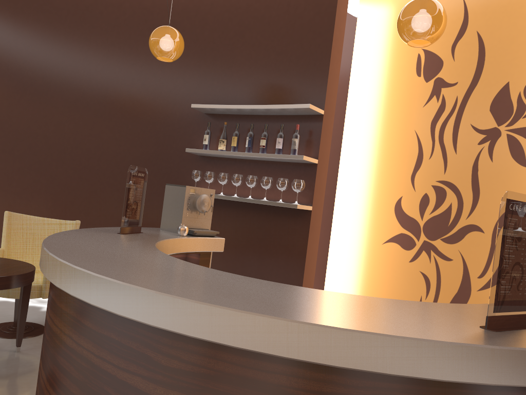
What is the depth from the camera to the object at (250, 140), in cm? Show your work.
Edges: (252, 123), (248, 152)
Physical span parallel to the image plane ≈ 27.9 cm
Apparent span = sqrt((252 - 248)^2 + (152 - 123)^2) = 29 px
Focal length ≈ 460 px
Depth = focal length * physical span / apparent span = 460 * 27.9 / 29 = 442.6 cm
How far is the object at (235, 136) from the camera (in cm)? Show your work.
Edges: (237, 123), (234, 151)
Physical span parallel to the image plane ≈ 27.8 cm
Apparent span = sqrt((237 - 234)^2 + (151 - 123)^2) = 28 px
Depth = focal length * physical span / apparent span = 460 * 27.8 / 28 = 456.7 cm
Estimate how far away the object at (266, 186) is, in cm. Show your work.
Edges: (268, 176), (263, 200)
Physical span parallel to the image plane ≈ 22.3 cm
Apparent span = sqrt((268 - 263)^2 + (200 - 176)^2) = 25 px
Depth = focal length * physical span / apparent span = 460 * 22.3 / 25 = 410.3 cm
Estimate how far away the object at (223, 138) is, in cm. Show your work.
Edges: (224, 122), (222, 150)
Physical span parallel to the image plane ≈ 28.5 cm
Apparent span = sqrt((224 - 222)^2 + (150 - 122)^2) = 28 px
Depth = focal length * physical span / apparent span = 460 * 28.5 / 28 = 468.2 cm
